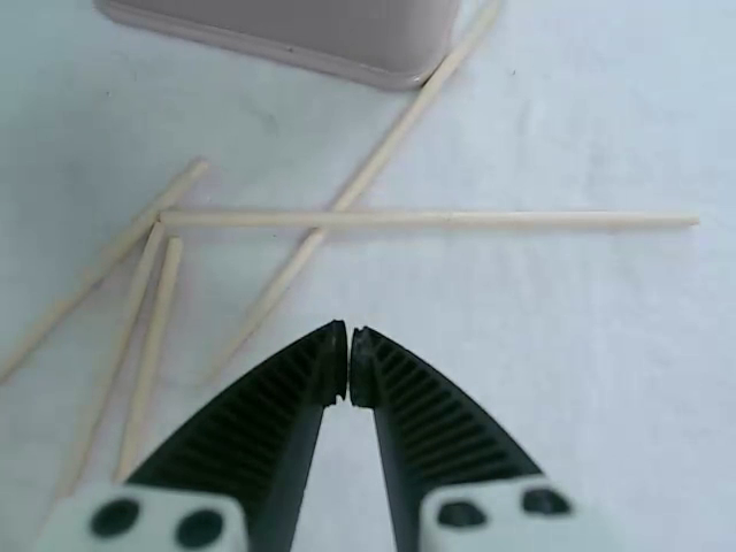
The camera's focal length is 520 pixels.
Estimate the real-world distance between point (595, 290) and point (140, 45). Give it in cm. Best guess: 20.0 centimeters.
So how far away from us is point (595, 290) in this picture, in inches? I'd say 7.5 inches.
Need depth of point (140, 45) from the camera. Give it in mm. Looks like 208 millimeters.
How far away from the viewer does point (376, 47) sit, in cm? It's 17.7 centimeters away.
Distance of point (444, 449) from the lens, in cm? Point (444, 449) sits about 8.9 centimeters away.
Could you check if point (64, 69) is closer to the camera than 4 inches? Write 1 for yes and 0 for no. 0
